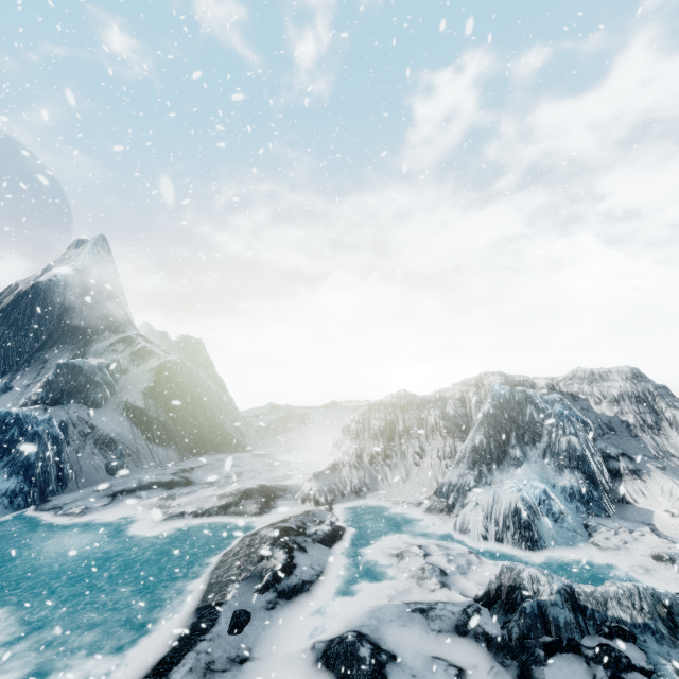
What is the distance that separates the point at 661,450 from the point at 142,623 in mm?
20868

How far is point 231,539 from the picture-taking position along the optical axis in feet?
45.5

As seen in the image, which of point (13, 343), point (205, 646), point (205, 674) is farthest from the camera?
point (13, 343)

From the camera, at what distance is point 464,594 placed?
8.68m

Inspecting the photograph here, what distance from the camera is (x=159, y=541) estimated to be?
46.6 feet

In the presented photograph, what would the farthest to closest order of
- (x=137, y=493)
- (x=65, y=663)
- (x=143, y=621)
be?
(x=137, y=493) > (x=143, y=621) > (x=65, y=663)

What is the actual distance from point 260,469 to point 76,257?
5173 cm

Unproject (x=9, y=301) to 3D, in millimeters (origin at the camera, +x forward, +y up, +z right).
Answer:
(42875, 4756, -41736)

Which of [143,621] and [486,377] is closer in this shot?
[143,621]

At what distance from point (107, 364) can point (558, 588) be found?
40.3m

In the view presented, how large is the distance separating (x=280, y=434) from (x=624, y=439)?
3744 cm

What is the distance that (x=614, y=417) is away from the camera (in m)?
17.2

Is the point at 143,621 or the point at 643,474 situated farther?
the point at 643,474

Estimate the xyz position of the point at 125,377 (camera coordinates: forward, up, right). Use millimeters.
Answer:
(36531, -4053, -23003)

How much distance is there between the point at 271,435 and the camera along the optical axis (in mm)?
46000

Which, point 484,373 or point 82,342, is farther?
point 82,342

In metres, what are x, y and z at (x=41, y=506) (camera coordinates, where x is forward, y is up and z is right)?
(19.98, -9.84, -17.52)

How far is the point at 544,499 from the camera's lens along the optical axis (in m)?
12.7

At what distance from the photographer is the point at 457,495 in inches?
588

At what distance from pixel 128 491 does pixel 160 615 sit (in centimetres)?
1437

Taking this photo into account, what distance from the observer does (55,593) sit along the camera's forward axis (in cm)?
1089

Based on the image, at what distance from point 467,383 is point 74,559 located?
22.3 meters

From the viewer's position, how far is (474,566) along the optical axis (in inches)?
397
